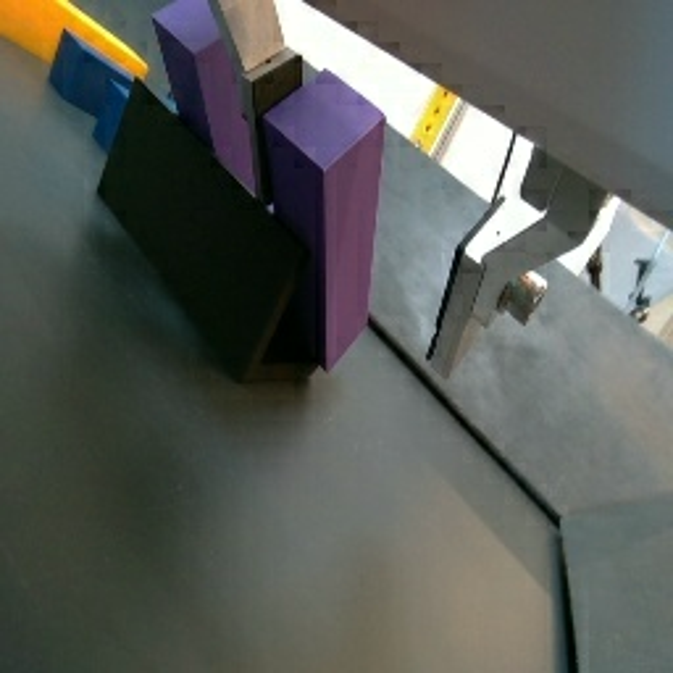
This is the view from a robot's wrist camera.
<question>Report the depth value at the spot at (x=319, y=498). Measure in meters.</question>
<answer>Roughly 0.145 m.</answer>
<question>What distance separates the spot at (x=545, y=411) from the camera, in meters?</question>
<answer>Its depth is about 0.353 m.</answer>
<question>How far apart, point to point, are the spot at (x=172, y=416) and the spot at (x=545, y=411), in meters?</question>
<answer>Roughly 0.329 m.</answer>
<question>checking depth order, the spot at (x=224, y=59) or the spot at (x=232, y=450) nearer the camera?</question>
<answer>I'd say the spot at (x=232, y=450).</answer>
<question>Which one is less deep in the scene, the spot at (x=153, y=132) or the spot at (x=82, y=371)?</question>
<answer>Closer: the spot at (x=82, y=371)</answer>
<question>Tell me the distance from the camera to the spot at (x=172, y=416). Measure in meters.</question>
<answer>0.126 m or so.</answer>
